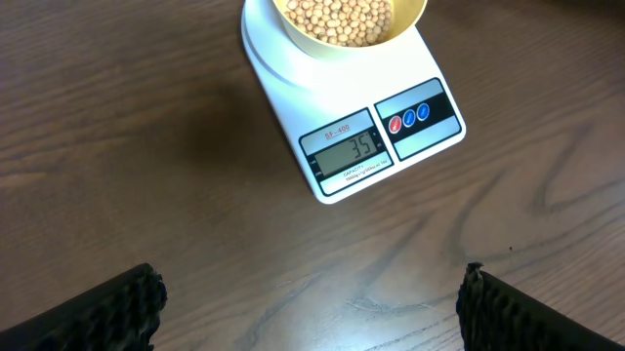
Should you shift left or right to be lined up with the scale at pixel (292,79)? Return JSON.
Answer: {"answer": "left"}
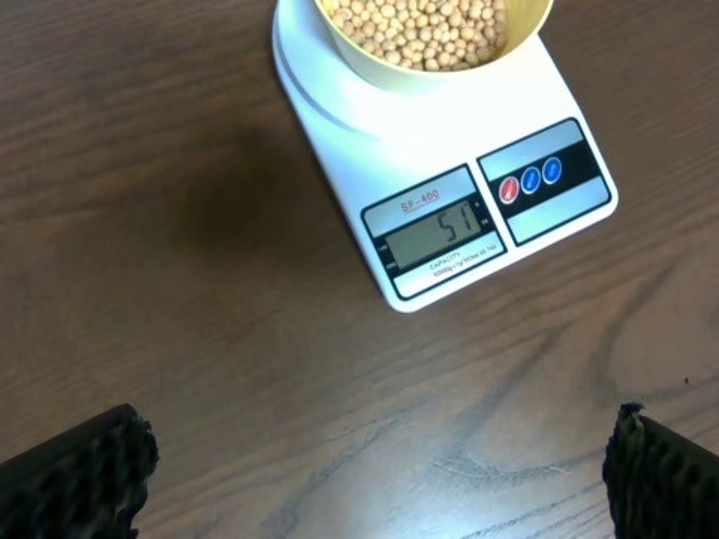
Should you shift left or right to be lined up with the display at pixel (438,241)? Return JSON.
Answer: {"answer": "right"}
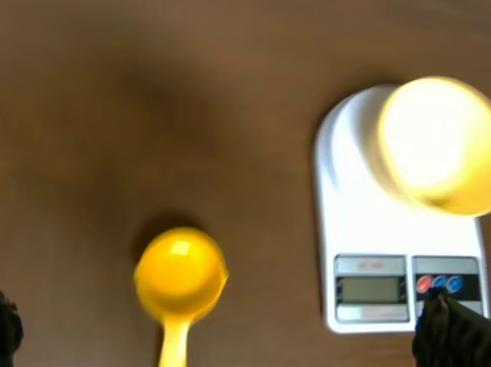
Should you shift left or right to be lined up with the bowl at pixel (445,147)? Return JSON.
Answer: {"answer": "right"}
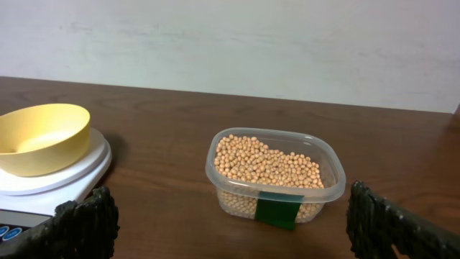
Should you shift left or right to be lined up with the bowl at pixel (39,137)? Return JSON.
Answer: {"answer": "left"}
